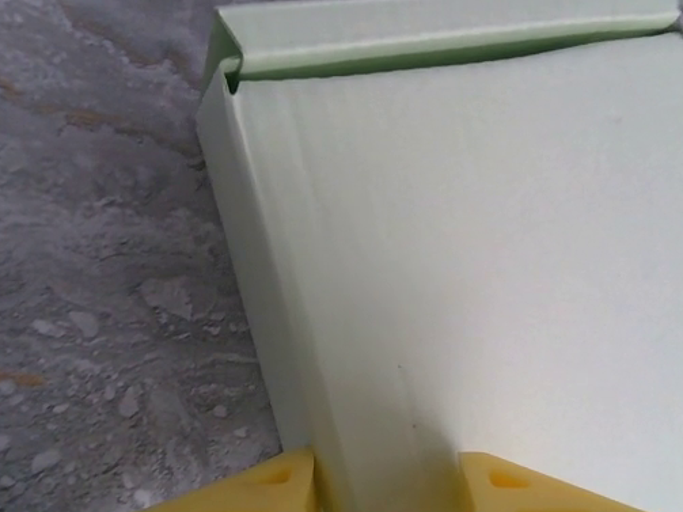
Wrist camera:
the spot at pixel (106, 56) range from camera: 10.5 cm
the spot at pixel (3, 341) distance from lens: 9.2 cm
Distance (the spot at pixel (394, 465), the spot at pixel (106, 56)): 9.1 cm
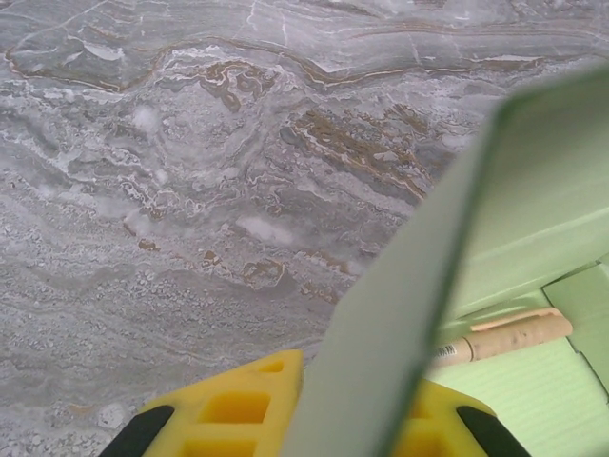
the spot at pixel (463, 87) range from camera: 29.1 cm
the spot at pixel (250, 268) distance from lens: 20.2 cm
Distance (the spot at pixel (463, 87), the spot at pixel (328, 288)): 20.2 cm
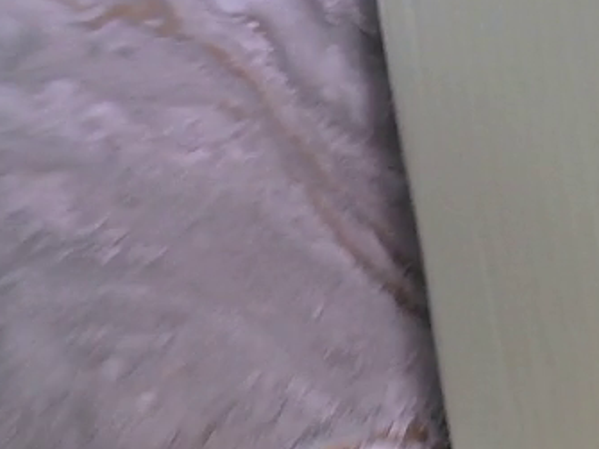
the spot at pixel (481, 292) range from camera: 12.1 cm
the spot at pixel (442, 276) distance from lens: 12.9 cm
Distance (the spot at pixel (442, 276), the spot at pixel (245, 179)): 4.0 cm
